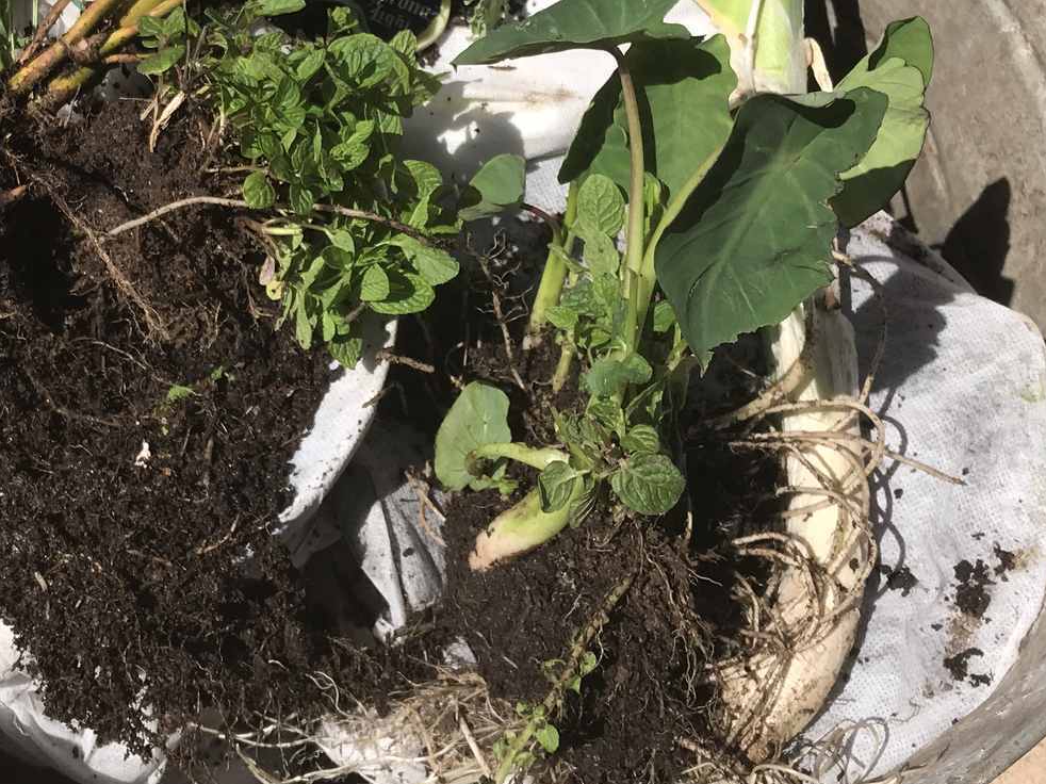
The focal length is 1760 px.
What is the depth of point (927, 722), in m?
0.707
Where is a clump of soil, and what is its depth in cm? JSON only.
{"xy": [3, 372], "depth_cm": 64.3}
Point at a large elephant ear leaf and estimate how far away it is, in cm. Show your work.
Position in the image: (764, 214)
Endpoints: (687, 342), (840, 91)
Span in pixels = sqrt((840 - 687)**2 + (342 - 91)**2) = 294 px
Actual span ~ 9.8 cm
Distance from the camera = focal length * actual span / span in pixels = 1760 * 9.8 / 294 = 58.7 cm
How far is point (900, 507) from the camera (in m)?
0.742
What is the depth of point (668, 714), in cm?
66.0
